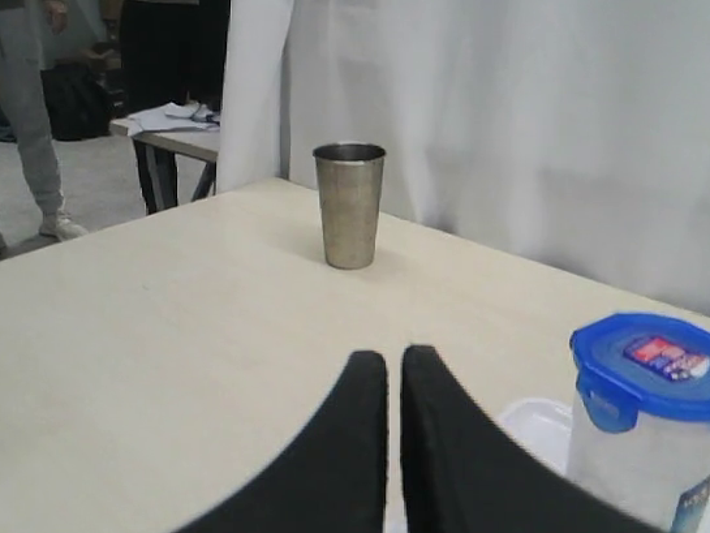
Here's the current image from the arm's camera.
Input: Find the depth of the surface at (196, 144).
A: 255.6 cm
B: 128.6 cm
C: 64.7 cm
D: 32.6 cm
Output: B
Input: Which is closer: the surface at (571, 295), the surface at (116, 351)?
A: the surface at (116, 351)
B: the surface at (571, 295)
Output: A
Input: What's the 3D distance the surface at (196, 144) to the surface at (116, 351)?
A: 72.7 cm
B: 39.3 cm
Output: A
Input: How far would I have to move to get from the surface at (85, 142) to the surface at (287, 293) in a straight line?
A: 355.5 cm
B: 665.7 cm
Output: A
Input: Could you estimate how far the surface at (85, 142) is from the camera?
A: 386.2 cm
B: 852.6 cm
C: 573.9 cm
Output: A
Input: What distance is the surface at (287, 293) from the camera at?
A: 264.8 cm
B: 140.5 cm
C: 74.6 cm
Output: C
